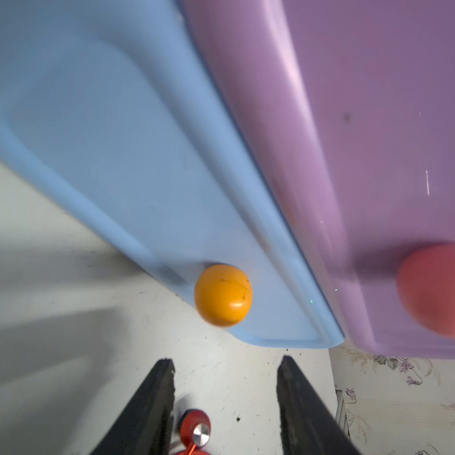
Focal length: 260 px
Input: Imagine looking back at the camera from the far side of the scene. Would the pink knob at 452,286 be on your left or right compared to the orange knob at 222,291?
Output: left
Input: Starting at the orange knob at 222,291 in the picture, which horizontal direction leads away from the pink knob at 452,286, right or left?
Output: left
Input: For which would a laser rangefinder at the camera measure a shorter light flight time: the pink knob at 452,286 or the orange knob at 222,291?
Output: the pink knob
